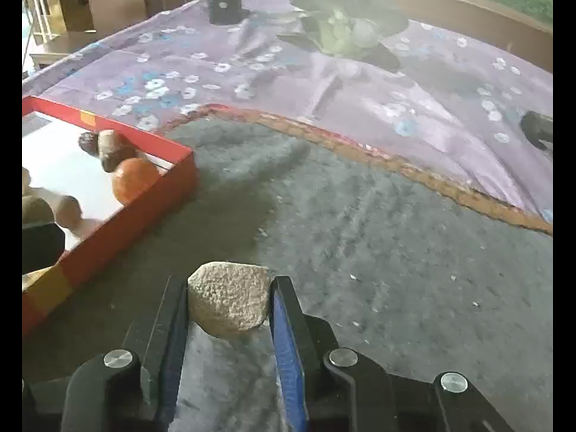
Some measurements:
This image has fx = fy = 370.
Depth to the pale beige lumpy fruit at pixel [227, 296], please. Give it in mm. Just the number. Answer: 113
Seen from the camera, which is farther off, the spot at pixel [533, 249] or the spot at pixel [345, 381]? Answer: spot at pixel [533, 249]
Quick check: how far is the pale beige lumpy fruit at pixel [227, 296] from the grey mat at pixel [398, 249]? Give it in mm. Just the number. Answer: 158
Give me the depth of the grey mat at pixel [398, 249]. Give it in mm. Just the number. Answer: 241
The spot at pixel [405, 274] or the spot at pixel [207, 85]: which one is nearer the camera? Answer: spot at pixel [405, 274]
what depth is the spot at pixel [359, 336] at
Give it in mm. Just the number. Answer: 197
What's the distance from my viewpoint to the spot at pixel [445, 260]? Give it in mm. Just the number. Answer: 235
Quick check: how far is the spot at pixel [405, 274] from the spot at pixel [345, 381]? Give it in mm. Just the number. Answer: 165
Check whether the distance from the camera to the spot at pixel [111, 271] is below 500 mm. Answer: yes
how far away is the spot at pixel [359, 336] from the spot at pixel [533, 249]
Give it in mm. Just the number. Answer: 163
